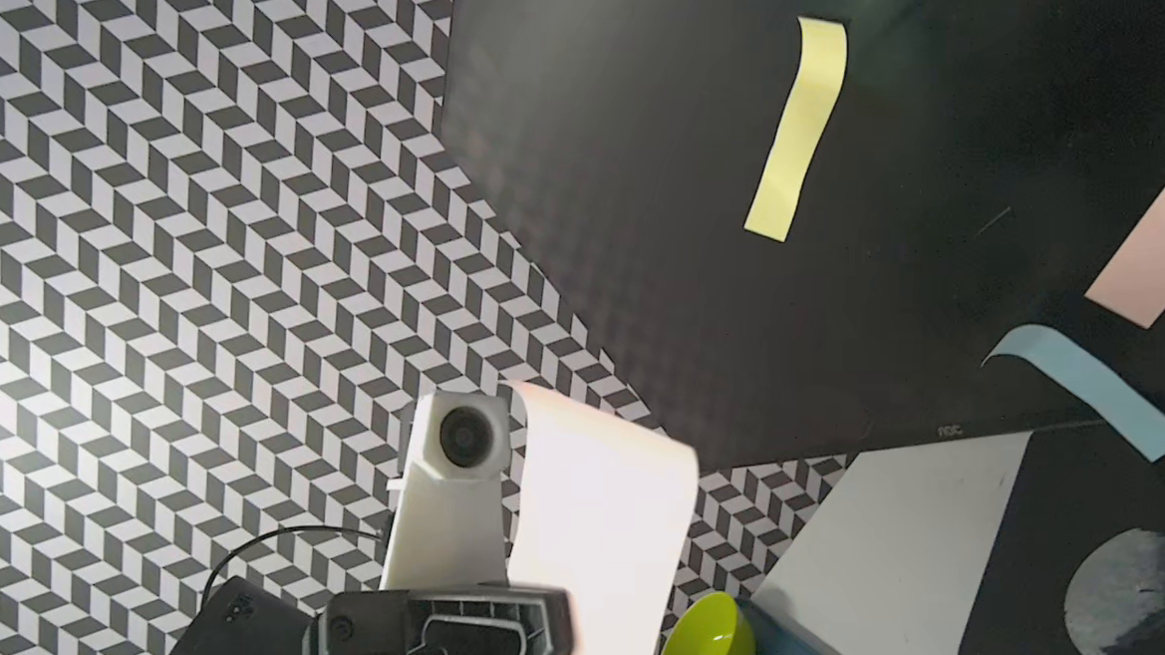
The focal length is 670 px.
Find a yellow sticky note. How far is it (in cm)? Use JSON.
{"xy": [821, 56], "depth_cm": 23.3}
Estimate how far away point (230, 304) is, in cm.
61.9
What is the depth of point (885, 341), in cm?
29.9
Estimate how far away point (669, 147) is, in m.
0.320
